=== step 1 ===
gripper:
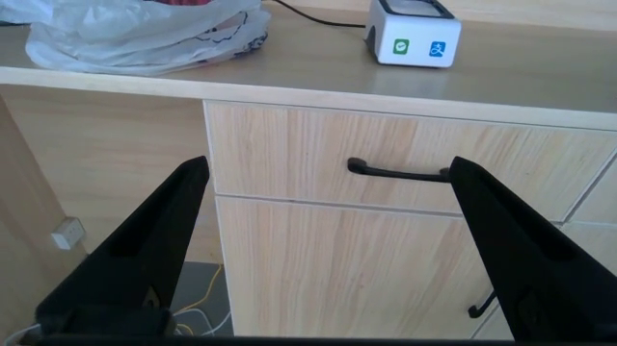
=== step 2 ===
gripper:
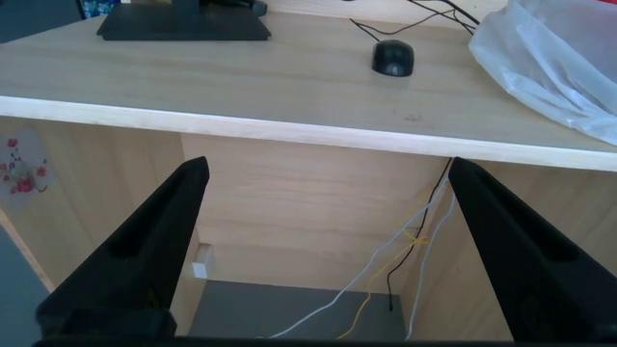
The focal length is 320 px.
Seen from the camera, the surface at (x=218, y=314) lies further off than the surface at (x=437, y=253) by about 7 inches.
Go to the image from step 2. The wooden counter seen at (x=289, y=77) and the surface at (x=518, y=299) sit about 12 inches from each other.
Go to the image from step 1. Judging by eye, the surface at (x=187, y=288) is 43 inches from the camera.
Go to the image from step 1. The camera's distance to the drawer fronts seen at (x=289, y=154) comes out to 14 inches.
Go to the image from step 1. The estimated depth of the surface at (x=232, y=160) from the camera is 15 inches.
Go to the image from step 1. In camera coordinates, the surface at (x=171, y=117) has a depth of 32 inches.
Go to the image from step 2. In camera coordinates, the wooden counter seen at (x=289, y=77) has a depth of 14 inches.
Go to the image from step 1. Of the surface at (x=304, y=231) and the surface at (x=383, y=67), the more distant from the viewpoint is the surface at (x=304, y=231).
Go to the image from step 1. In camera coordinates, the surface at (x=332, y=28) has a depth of 21 inches.
